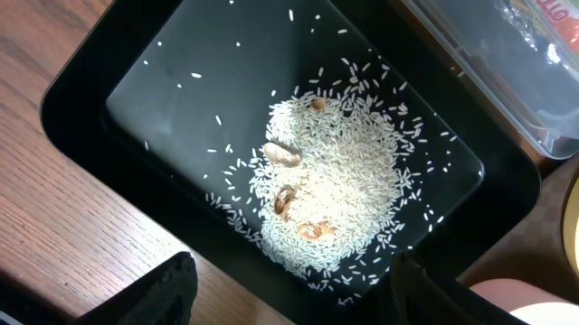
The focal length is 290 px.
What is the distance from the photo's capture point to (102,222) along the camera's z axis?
0.223 m

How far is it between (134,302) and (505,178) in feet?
0.786

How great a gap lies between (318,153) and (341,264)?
0.315 ft

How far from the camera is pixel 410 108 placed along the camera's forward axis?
21.1 centimetres

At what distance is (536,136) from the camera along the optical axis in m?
0.217

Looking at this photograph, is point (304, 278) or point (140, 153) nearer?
point (140, 153)

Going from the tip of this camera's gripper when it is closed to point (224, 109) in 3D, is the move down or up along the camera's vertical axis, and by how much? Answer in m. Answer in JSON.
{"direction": "up", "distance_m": 0.071}

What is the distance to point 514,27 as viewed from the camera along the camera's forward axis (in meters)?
0.189

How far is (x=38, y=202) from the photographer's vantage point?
0.217 metres

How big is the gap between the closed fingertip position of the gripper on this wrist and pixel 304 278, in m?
0.158

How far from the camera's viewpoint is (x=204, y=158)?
21.2cm

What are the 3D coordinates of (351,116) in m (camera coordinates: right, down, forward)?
(0.042, -0.033, 0.210)

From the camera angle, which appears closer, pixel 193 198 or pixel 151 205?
pixel 151 205

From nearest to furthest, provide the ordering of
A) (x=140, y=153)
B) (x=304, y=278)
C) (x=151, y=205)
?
(x=151, y=205) → (x=140, y=153) → (x=304, y=278)

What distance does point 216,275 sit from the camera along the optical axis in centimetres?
23.9

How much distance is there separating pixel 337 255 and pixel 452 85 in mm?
148

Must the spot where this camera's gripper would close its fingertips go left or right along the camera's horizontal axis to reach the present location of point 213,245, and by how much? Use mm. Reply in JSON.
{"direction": "left", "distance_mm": 53}

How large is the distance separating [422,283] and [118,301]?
6.9cm

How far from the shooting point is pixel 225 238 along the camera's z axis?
21.7 cm

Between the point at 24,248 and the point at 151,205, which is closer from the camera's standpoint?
the point at 151,205

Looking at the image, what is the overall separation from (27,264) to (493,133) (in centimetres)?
35.6

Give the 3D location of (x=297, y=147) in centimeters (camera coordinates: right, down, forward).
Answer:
(0.4, -1.1, 21.1)

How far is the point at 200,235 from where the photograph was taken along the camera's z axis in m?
0.199

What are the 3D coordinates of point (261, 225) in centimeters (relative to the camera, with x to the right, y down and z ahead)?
(-2.4, 4.8, 22.6)

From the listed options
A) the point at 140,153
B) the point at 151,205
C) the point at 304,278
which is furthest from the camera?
the point at 304,278

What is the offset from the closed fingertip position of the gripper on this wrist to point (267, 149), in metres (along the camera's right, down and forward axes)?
(-0.017, -0.043, 0.114)

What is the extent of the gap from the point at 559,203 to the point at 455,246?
0.099 meters
